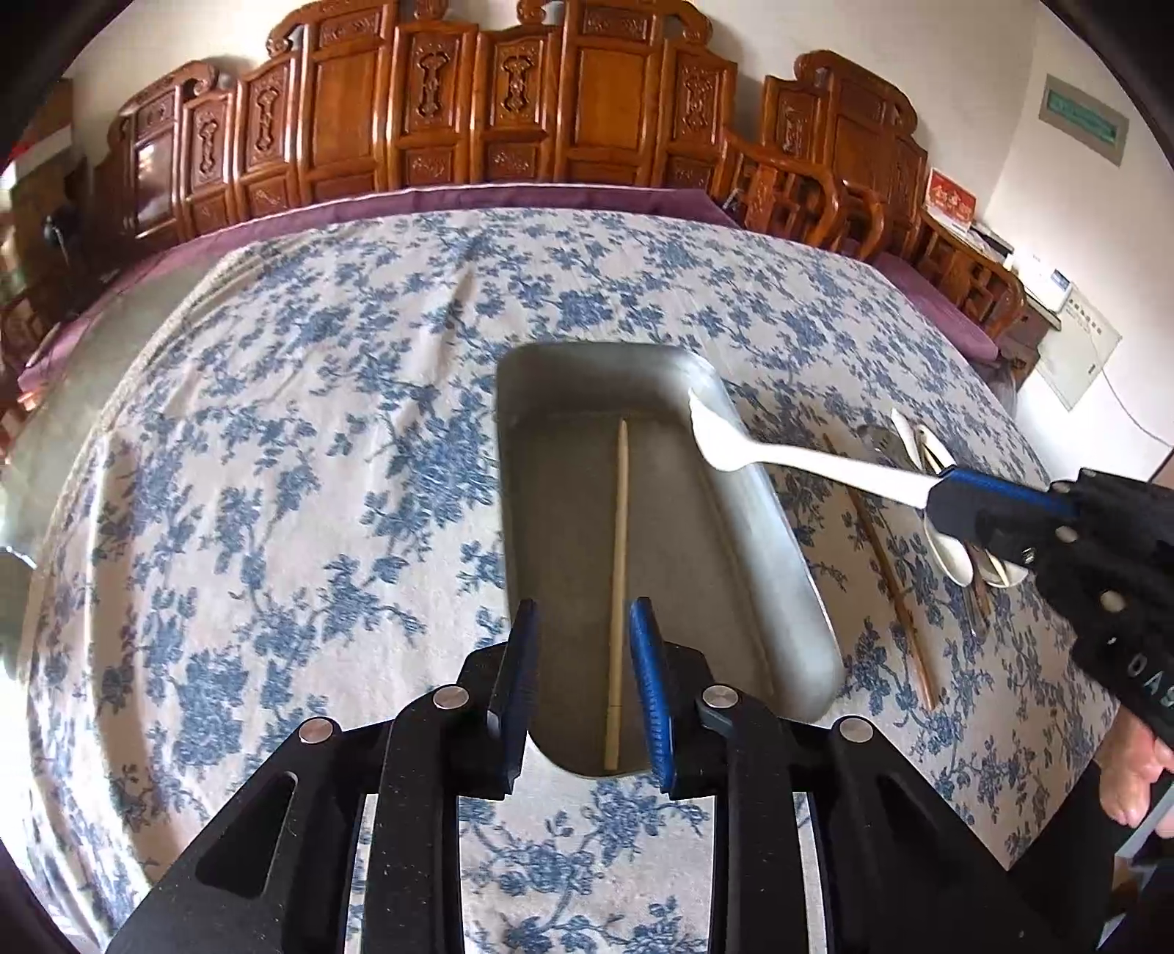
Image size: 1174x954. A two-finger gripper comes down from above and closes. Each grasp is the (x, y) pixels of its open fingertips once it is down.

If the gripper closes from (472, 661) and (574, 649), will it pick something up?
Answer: No

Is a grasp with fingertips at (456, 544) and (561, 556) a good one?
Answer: Yes

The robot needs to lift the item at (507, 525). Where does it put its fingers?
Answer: [[480, 558], [536, 556]]

